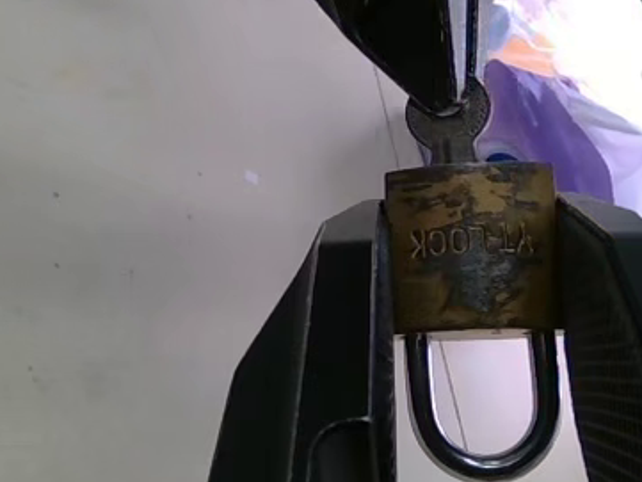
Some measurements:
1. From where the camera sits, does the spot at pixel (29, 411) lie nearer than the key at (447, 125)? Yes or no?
No
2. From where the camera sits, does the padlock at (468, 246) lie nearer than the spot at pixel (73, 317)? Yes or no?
Yes
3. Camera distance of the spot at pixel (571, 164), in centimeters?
Approximately 29.5 cm
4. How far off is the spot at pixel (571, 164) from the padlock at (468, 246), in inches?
Approximately 8.8 in
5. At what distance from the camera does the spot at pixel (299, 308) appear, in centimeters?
Approximately 7.4 cm
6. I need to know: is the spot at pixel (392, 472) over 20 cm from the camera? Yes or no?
No
